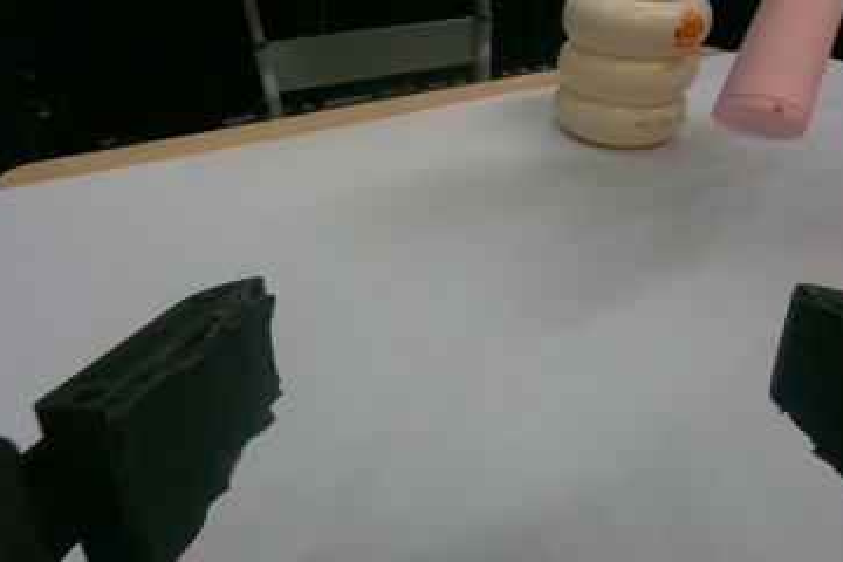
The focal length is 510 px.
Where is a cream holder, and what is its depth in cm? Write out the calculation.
Location: (628, 59)
Edge pixels: (560, 73), (694, 73)
Span in pixels = 694 − 560 = 134 px
Physical span ≈ 9.4 cm
Depth = focal length × physical span ÷ span in pixels = 510 × 9.4 ÷ 134 = 35.8 cm
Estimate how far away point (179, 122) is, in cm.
156.8
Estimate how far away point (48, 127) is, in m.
1.240
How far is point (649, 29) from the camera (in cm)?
32.8
